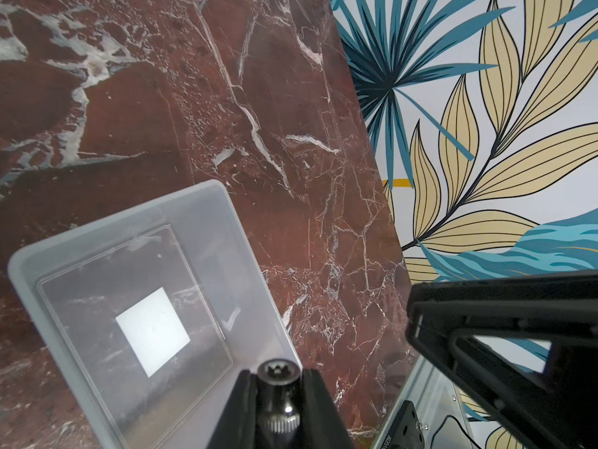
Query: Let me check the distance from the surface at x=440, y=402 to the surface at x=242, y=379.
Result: about 59.1 centimetres
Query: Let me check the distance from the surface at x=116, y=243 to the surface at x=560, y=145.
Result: about 59.0 centimetres
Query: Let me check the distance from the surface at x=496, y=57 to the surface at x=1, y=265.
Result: about 63.7 centimetres
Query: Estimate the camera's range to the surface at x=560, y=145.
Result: about 44.3 centimetres
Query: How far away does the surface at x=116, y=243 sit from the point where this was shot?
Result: about 18.0 centimetres
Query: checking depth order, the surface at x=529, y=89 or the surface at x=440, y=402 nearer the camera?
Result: the surface at x=529, y=89
